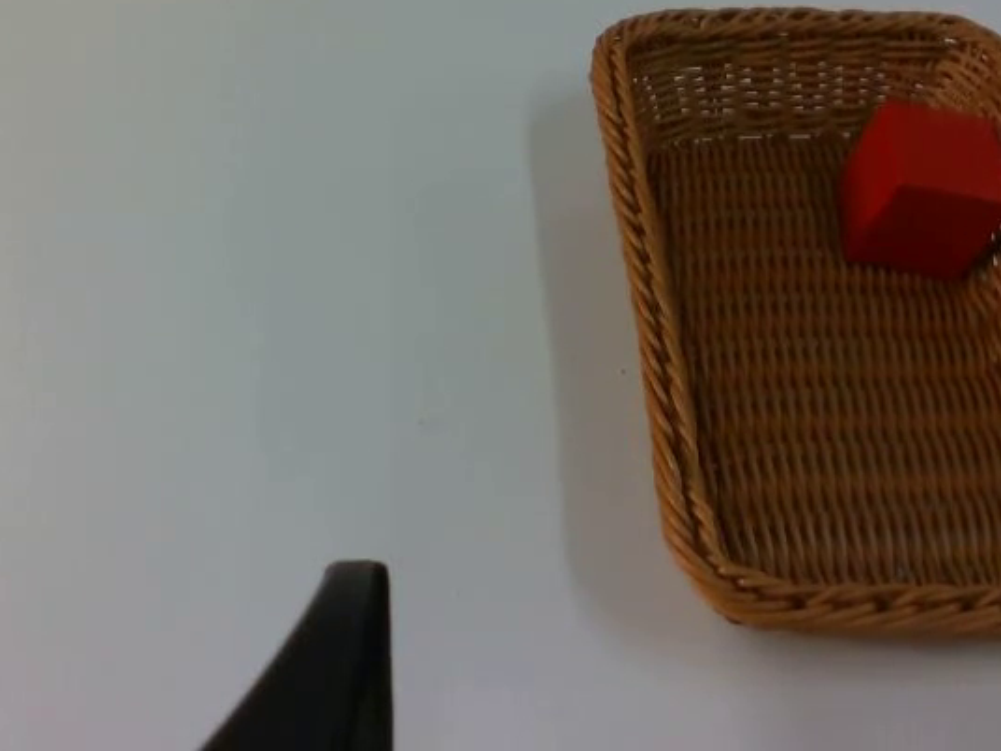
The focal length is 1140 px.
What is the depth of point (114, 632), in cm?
40.6
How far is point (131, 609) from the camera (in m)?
0.411
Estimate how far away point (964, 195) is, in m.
0.448
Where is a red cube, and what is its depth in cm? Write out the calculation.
Pixel: (925, 187)
Edge pixels: (911, 271), (944, 108)
Apparent span = √((944 - 911)² + (271 - 108)²) = 166 px
True span ≈ 6.8 cm
Depth = focal length × true span / apparent span = 1140 × 6.8 / 166 = 46.7 cm
